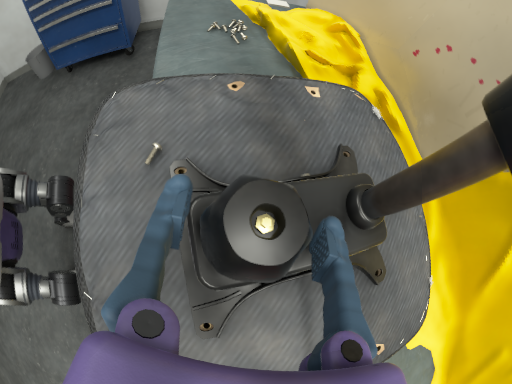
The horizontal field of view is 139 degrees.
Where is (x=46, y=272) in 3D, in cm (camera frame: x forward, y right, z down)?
(68.7, -115.0, 44.2)

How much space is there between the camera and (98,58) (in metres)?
1.145

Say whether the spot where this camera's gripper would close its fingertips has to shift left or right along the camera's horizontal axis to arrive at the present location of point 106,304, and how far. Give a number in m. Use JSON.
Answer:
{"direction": "left", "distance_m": 0.044}

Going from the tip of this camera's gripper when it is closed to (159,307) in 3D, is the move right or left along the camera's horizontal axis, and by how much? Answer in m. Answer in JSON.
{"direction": "left", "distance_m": 0.027}

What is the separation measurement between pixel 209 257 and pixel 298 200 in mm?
61

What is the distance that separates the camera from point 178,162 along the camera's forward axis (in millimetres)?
202

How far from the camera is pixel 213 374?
0.031 meters

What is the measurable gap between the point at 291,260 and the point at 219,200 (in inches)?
1.75

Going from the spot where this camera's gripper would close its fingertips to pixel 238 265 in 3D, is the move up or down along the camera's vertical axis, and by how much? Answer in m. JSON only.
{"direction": "down", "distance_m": 0.017}

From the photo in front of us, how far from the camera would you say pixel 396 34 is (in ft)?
0.898

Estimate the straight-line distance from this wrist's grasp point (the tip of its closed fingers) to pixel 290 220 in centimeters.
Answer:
4.2

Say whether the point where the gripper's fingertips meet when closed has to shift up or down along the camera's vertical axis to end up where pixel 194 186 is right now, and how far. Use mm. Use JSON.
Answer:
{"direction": "up", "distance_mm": 21}

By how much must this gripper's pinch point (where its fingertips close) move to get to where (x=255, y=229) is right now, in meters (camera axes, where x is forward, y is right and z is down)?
(-0.034, 0.000, 0.003)

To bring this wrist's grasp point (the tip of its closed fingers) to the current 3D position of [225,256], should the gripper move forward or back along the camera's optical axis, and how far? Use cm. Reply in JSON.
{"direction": "back", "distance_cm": 4.3}

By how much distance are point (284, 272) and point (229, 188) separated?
0.050 meters

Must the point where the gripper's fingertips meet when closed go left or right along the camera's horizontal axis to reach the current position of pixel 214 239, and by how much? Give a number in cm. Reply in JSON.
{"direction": "left", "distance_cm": 1.9}

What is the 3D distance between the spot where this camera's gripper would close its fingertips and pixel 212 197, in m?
0.039

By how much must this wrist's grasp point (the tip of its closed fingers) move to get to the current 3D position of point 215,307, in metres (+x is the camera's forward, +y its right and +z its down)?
(0.033, -0.036, 0.088)

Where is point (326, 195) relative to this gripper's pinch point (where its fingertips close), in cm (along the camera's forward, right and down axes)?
(3.9, 6.1, -1.2)

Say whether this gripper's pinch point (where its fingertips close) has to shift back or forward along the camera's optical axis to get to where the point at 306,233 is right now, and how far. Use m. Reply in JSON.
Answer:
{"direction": "back", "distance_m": 0.039}
